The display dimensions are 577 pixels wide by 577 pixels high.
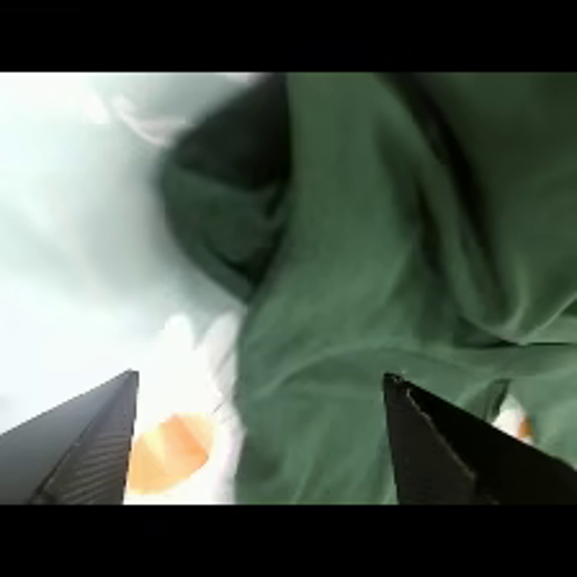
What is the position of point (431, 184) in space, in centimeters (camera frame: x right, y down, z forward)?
(6.2, -4.4, 23.6)

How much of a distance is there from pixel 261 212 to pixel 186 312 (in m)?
0.04

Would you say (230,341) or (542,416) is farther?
(542,416)

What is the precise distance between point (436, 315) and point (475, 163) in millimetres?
77

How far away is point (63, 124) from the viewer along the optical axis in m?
0.15

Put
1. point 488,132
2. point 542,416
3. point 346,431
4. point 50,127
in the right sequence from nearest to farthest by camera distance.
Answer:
point 50,127 → point 488,132 → point 346,431 → point 542,416

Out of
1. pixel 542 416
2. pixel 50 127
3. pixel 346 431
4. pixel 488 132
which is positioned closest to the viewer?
pixel 50 127

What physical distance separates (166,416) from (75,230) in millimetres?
82

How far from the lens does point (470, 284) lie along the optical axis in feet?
0.86

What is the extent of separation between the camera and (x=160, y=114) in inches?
6.49

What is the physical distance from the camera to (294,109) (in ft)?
0.61

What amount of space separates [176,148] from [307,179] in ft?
0.16

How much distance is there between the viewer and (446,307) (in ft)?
0.92

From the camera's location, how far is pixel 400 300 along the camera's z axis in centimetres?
26.4

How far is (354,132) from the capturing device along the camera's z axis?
203 millimetres

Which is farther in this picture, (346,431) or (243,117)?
(346,431)

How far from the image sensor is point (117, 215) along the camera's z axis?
172mm

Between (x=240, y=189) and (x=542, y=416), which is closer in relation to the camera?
(x=240, y=189)

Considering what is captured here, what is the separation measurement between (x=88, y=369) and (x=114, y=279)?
0.03 meters

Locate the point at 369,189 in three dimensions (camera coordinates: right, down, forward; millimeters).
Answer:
(36, -39, 222)

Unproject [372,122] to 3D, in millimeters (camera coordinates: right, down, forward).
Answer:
(34, -59, 206)

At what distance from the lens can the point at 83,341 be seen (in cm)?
18.4

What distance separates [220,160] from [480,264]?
0.428 feet
